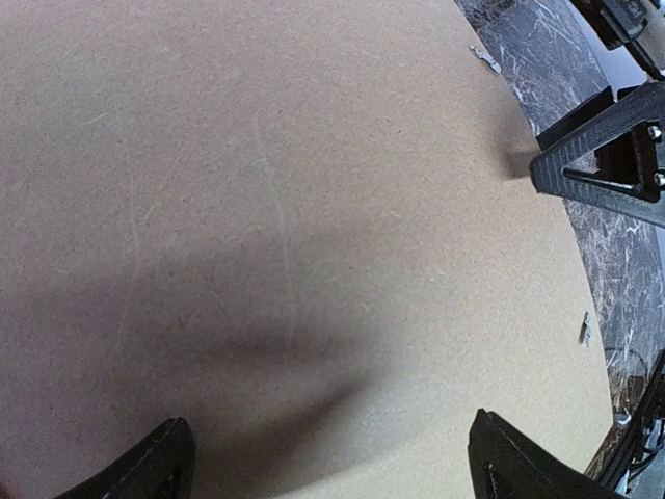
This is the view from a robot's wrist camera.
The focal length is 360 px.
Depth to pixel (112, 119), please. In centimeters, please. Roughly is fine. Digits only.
10
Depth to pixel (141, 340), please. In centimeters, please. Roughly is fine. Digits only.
10
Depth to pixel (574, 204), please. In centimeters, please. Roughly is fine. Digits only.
26
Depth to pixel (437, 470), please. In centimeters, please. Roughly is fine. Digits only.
13
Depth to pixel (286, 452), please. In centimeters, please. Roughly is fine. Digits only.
11
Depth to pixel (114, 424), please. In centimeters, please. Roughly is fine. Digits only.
9
